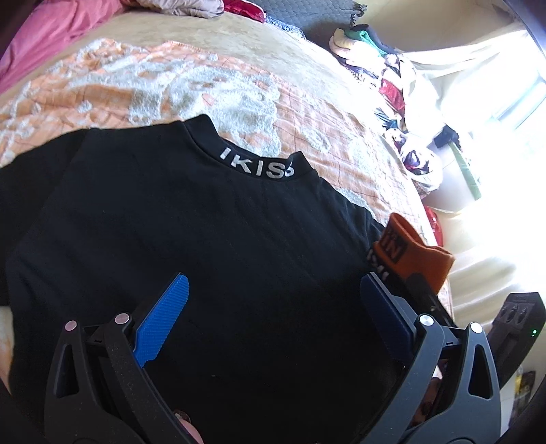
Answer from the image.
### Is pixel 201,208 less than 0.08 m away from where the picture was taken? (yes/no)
No.

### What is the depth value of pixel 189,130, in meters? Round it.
That's 0.19 m.

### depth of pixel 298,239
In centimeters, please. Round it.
I'd estimate 21 cm.

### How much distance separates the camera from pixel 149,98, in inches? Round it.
I'd estimate 8 in.

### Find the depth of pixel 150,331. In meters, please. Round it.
0.07 m, roughly.

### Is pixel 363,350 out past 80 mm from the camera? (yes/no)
Yes.

